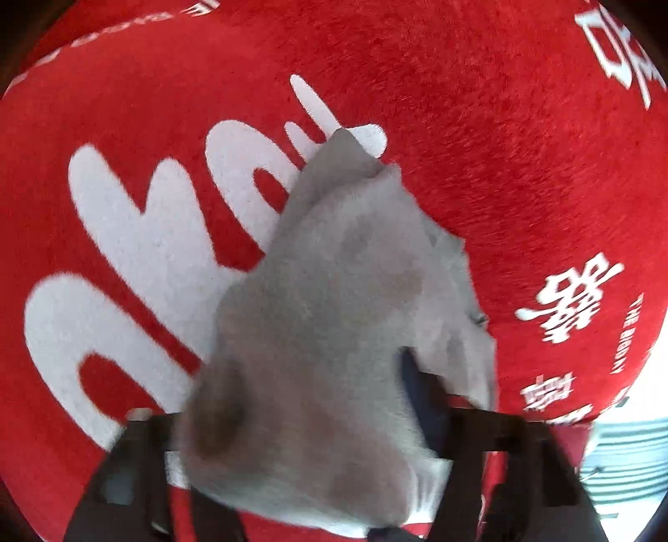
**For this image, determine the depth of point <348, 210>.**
0.166m

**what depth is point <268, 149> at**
0.154m

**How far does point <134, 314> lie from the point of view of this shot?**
0.087m

